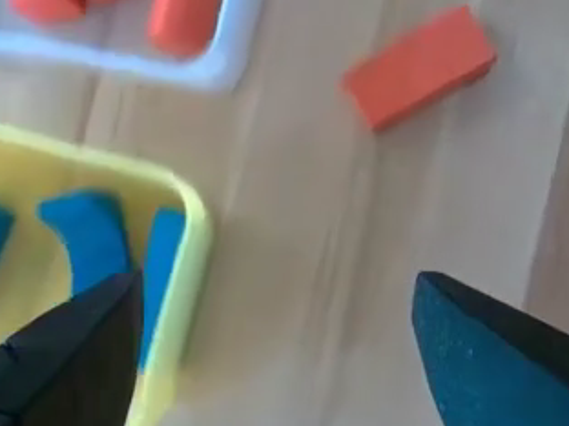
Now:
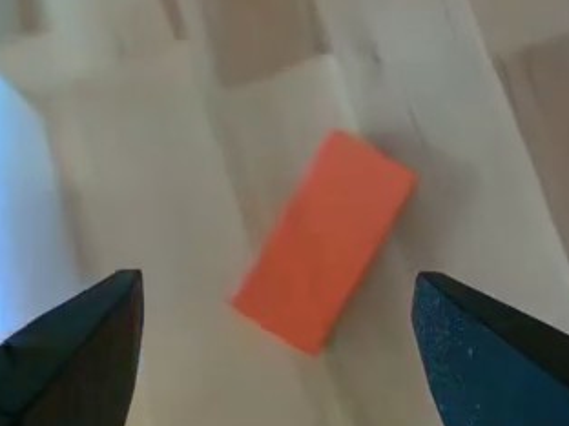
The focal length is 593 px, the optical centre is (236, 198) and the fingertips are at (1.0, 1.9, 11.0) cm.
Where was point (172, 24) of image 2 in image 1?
out of view
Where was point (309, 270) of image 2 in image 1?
[399, 78]
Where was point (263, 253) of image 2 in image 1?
[377, 56]
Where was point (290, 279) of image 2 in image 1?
[385, 78]
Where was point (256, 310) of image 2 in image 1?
[354, 88]
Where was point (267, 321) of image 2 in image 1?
[358, 98]
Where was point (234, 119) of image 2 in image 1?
out of view
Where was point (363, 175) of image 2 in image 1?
[465, 40]
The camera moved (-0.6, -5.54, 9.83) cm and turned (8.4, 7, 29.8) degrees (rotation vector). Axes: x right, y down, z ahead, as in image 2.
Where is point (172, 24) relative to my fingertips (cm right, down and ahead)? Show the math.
In image 1: out of view, so can't triangulate
Depth: about 20.1 cm
Right of the camera = (x - centre x) * depth / focal length = (172 - 236) * 20.1 / 593 = -2.2 cm
Down from the camera = (y - centre y) * depth / focal length = (24 - 198) * 20.1 / 593 = -5.9 cm
From the fingertips = (right, down, depth) - fingertips = (-2.2, -5.9, 20.1) - (1.0, 1.9, 11.0) = (-3.2, -7.8, 9.1) cm
Would closing now pinch that exact spot? no
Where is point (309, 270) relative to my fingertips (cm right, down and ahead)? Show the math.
In image 1: (399, 78)
Lens distortion: small
Corrected for the turn = (399, 78) rotated by (-8.4, -7, -29.8) degrees = (268, 121)
Disparity in y = 121 - 270 = -149 px
Pixels from centre = 121 - 198 = -77 px
Depth = (focal length * move down - pixels from centre * move ahead) / disparity = (593 * (-5.54) - (-77) * 9.83) / (-149) = (-3285.22 - (-756.91)) / (-149) = -2528.31 / (-149) = 17.0 cm
Right of the camera = (x - centre x) * depth / focal length = (309 - 236) * 17.0 / 593 = 2.1 cm
Down from the camera = (y - centre y) * depth / focal length = (270 - 198) * 17.0 / 593 = 2.1 cm
From the fingertips = (right, down, depth) - fingertips = (2.1, 2.1, 17.0) - (1.0, 1.9, 11.0) = (1.1, 0.2, 6.0) cm
Would closing now pinch that exact spot? no
